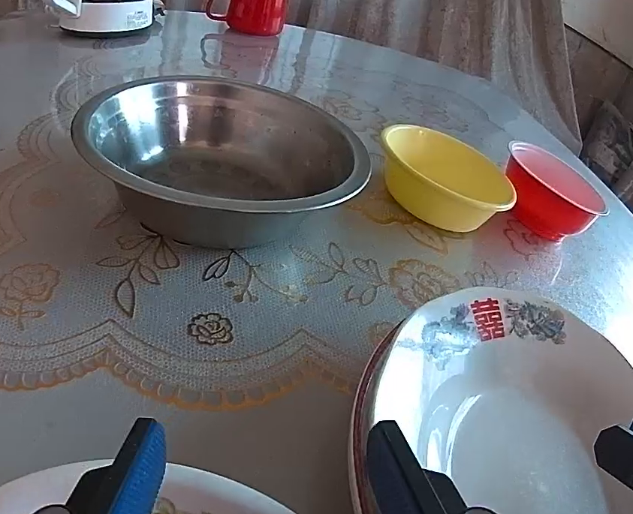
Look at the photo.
Query: Give the depth of pixel (489, 501) relative to the camera. I need it in centimetres. Return JSON.
Result: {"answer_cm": 17.3}
Query: Out of pixel (79, 133) and pixel (67, 394), which is closer in? Return JSON.
Result: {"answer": "pixel (67, 394)"}
Query: How much distance separates the camera from pixel (31, 204) in centimetres? Return JSON.
Result: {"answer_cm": 24.0}
Query: Order pixel (602, 208) and pixel (328, 359) by distance to the camera: which is closest? Return JSON.
Result: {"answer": "pixel (328, 359)"}
Query: How far away from the viewer does pixel (551, 464) sit in centimetres? Return JSON.
Result: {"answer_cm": 19.7}
